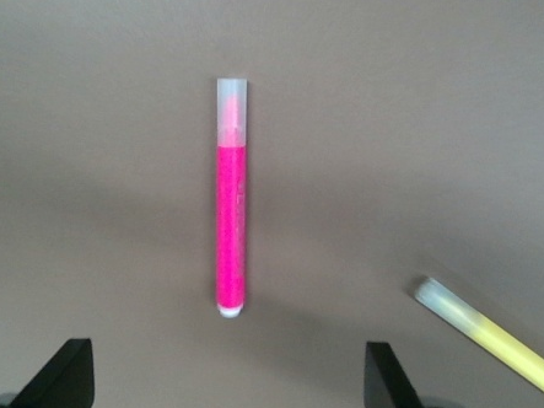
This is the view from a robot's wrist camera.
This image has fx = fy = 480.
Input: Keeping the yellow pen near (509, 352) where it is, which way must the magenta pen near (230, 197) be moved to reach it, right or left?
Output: right
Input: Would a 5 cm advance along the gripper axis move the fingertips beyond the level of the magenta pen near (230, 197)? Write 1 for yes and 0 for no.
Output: 0
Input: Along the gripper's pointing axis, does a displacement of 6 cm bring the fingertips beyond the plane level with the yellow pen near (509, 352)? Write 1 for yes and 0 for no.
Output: 0
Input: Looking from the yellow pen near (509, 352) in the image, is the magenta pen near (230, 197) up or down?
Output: up
